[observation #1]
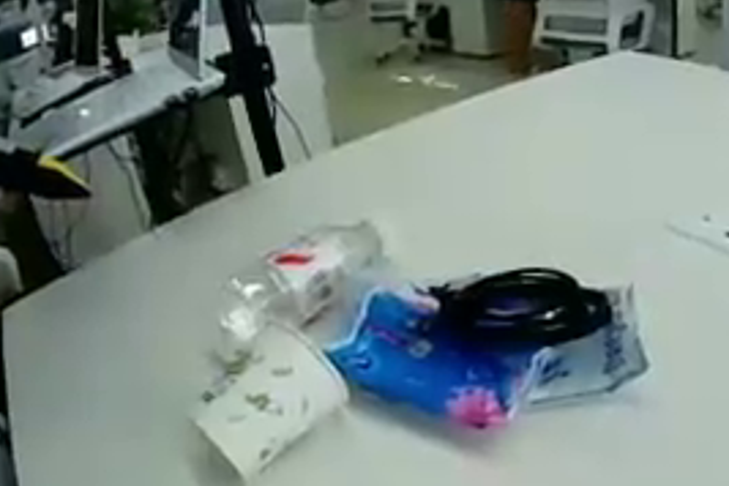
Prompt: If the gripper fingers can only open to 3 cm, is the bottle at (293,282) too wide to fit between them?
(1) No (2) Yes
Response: (2)

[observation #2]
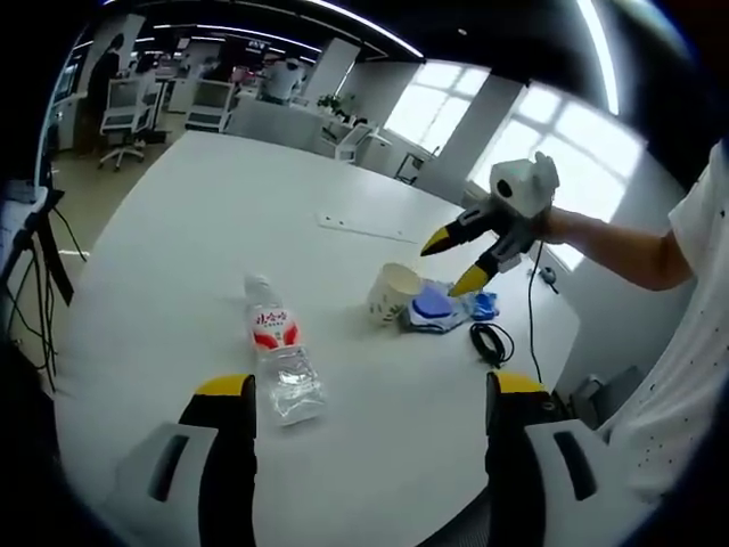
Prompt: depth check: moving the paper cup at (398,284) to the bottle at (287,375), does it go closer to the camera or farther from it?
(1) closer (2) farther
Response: (1)

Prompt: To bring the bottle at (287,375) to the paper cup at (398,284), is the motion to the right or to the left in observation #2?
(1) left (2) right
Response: (2)

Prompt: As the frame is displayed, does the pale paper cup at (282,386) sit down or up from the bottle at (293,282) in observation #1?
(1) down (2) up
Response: (1)

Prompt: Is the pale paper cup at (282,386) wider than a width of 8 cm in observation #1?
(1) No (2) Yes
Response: (1)

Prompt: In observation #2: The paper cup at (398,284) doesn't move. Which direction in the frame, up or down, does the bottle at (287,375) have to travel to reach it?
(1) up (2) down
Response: (1)

